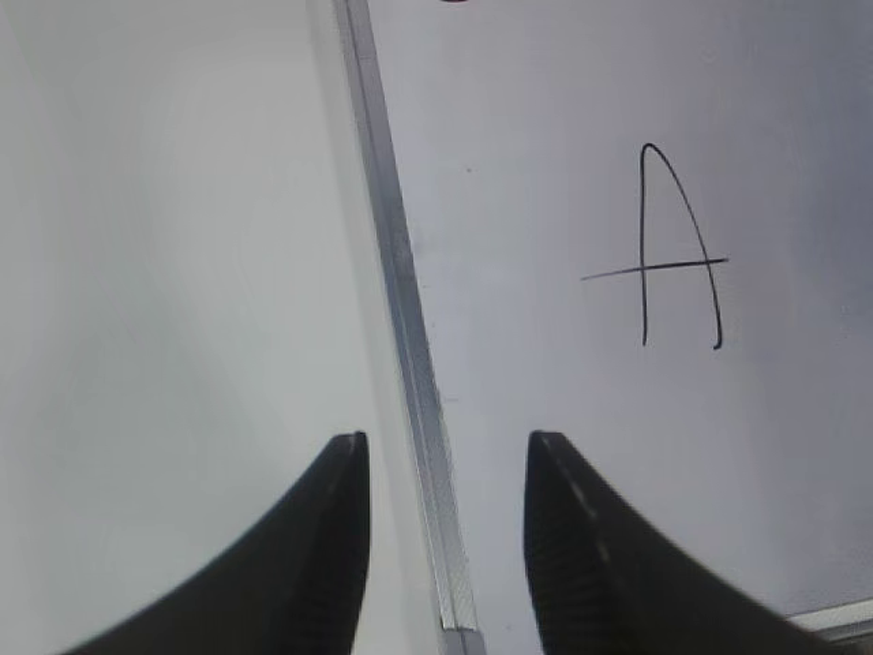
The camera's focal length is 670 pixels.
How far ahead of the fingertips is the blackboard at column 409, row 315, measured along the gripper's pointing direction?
The blackboard at column 409, row 315 is 10.0 in ahead.

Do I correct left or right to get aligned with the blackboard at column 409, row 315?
The blackboard at column 409, row 315? left.

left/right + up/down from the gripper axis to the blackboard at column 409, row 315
You'd move 0.8 in left and 2.8 in down.

